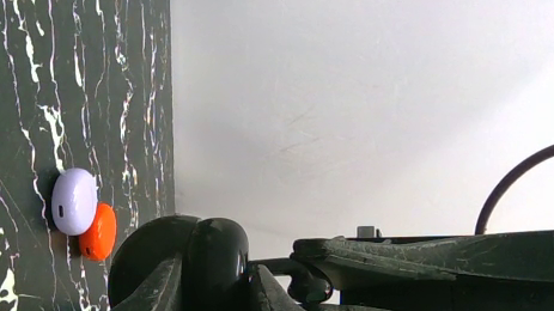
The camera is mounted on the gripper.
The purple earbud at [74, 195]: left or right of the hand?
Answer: left
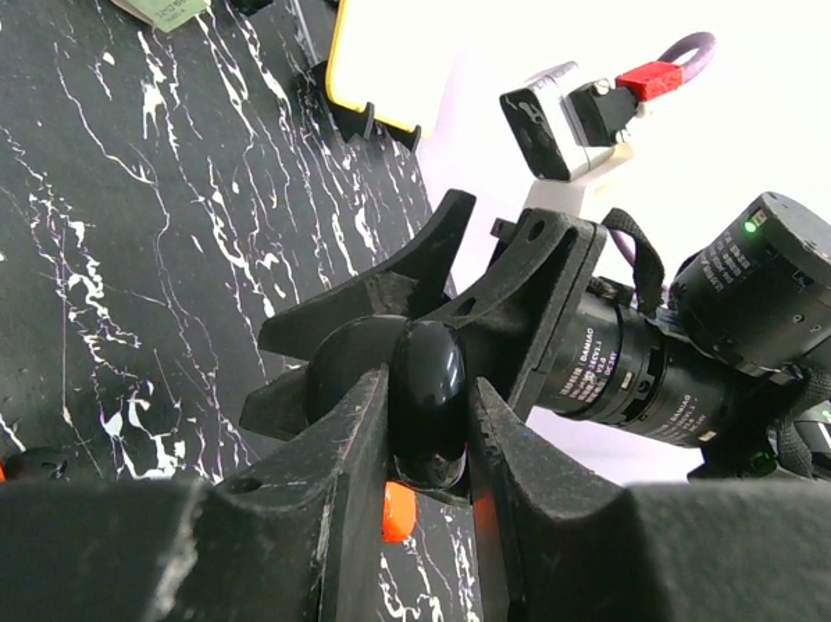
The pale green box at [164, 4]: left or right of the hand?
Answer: left
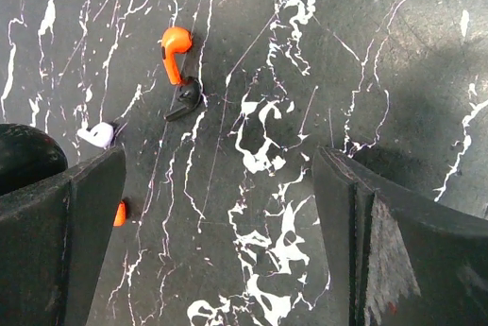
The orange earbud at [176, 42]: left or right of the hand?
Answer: left
